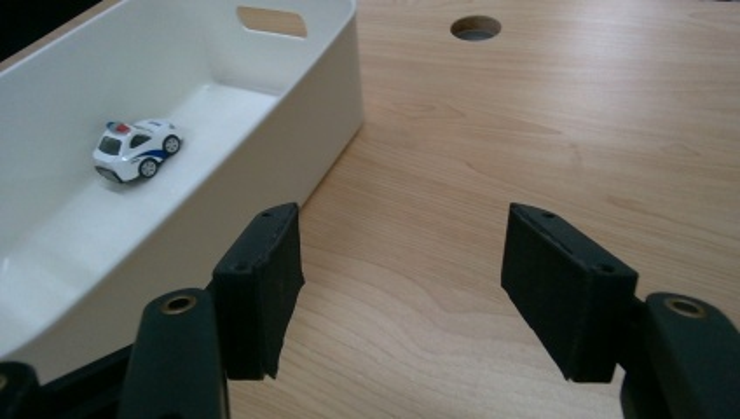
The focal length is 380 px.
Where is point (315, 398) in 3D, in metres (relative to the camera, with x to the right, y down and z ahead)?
(-0.027, 0.095, 0.190)

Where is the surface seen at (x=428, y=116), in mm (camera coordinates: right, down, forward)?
(48, -75, 307)

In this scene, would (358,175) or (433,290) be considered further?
(358,175)

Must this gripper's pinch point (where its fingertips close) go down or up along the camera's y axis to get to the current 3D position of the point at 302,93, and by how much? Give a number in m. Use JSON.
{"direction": "up", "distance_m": 0.069}

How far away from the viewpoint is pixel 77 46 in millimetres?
276

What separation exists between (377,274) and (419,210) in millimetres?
54

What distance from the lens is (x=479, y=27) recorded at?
397 millimetres

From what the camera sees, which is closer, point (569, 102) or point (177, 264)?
point (177, 264)

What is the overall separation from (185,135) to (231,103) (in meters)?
0.050

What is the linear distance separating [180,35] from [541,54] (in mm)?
322

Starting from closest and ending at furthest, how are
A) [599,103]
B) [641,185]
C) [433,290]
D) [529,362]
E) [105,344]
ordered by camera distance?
[105,344] → [529,362] → [433,290] → [641,185] → [599,103]

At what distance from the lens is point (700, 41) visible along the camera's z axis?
321mm

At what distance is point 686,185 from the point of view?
236 millimetres

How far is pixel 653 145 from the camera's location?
0.259 m

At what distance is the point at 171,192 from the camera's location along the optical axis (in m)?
0.291

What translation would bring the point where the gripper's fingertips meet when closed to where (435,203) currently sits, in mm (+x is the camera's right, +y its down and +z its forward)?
(35, -10, 142)

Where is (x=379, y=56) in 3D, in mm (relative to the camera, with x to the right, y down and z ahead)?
(10, -148, 369)

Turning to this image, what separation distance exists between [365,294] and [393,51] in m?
0.255

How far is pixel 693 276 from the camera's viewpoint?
0.202 meters

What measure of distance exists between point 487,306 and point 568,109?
0.587 feet

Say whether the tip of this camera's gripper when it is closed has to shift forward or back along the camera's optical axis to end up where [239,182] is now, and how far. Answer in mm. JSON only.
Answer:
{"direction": "forward", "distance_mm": 72}

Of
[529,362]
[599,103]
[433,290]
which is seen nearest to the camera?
[529,362]

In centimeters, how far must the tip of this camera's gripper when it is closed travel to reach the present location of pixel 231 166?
9.7

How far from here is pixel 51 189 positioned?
0.927 feet

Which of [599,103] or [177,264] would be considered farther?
[599,103]

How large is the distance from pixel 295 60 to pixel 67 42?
0.532ft

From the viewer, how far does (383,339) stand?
0.203m
